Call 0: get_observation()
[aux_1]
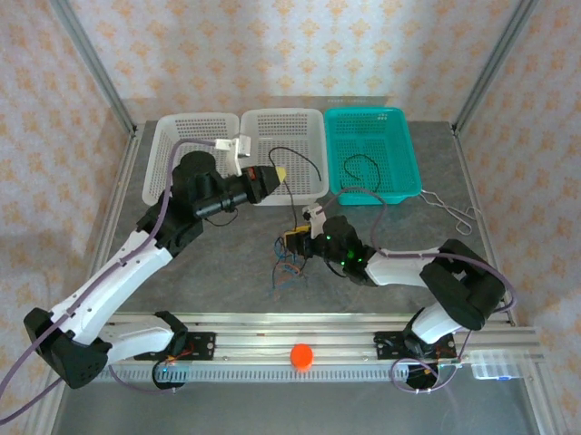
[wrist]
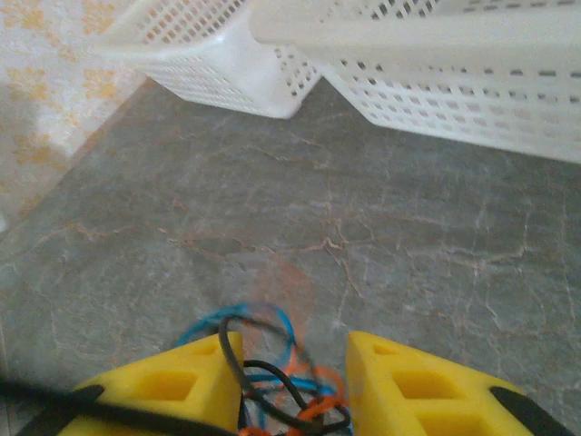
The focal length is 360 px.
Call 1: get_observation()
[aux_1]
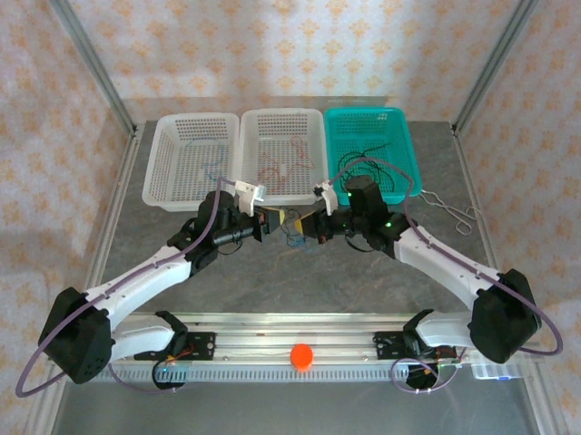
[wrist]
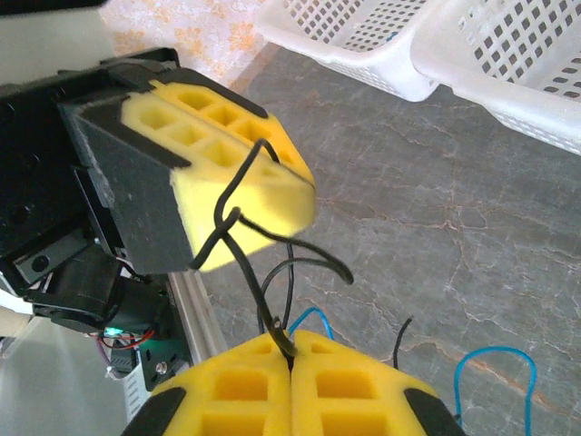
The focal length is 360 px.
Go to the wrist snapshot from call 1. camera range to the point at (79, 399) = 20 inches
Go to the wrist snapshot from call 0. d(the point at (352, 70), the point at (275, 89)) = 4 inches
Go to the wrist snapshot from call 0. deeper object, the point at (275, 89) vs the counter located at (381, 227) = the point at (275, 89)
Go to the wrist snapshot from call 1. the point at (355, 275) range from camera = 13 inches
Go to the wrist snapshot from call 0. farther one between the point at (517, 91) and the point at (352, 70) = the point at (352, 70)
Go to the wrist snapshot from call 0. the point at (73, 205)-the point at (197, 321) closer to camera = the point at (197, 321)
